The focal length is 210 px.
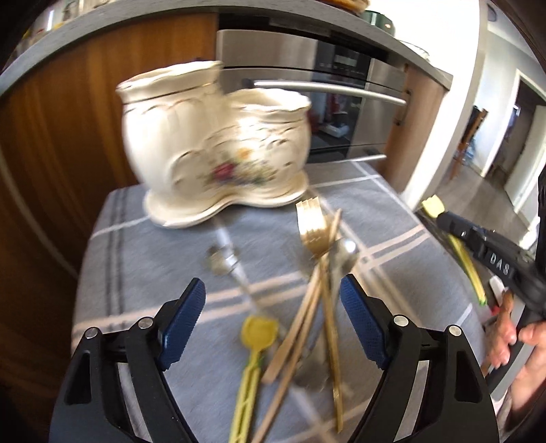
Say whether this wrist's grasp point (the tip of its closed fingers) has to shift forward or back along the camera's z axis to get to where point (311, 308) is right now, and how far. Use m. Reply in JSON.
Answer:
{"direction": "forward", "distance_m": 0.028}

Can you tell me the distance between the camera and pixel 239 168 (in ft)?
0.582

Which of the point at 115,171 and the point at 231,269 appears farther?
the point at 115,171

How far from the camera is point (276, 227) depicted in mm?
220

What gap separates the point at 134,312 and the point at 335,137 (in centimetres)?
58.0

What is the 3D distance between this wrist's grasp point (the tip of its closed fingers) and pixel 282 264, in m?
0.061

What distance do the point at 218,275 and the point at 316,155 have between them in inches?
18.61

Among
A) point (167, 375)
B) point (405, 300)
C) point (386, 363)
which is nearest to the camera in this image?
point (386, 363)

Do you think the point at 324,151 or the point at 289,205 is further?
the point at 324,151

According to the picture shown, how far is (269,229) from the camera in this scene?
217mm

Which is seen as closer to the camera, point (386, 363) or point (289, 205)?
point (386, 363)

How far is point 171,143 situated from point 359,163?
0.310m

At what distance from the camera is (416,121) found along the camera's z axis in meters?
0.651

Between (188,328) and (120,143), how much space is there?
0.354 m

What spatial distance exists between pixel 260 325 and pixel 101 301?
152 millimetres

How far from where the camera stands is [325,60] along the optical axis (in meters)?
0.340

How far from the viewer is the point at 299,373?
125 millimetres

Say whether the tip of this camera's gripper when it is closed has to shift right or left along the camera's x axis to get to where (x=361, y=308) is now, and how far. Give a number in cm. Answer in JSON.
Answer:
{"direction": "right", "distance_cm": 4.1}

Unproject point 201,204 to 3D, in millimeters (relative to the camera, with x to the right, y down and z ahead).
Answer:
(-68, -20, 193)

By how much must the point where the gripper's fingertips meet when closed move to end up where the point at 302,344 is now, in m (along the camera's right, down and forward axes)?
(0.022, 0.054, 0.007)

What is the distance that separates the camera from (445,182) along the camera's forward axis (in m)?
1.455

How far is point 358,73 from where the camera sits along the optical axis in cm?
39.5

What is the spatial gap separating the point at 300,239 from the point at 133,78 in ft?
0.742

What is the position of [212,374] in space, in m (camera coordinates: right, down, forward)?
(-0.044, 0.107, 0.119)

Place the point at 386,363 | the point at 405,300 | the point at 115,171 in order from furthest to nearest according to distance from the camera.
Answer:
the point at 115,171, the point at 405,300, the point at 386,363

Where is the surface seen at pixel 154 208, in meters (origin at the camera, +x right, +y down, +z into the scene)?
(-0.123, -0.018, 0.192)

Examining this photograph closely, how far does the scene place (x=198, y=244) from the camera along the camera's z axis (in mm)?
197
